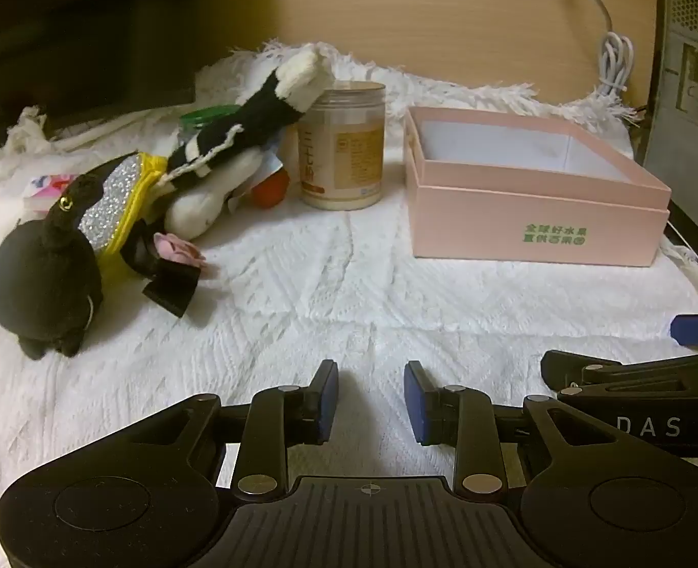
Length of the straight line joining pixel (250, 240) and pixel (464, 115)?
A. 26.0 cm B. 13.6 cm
A
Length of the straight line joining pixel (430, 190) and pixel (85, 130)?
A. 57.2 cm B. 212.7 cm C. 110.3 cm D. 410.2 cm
A
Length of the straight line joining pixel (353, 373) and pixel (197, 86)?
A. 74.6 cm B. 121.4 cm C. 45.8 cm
C
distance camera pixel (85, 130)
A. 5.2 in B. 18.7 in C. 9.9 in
B
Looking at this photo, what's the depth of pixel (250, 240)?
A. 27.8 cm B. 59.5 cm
A
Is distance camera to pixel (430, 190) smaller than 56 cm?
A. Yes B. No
A
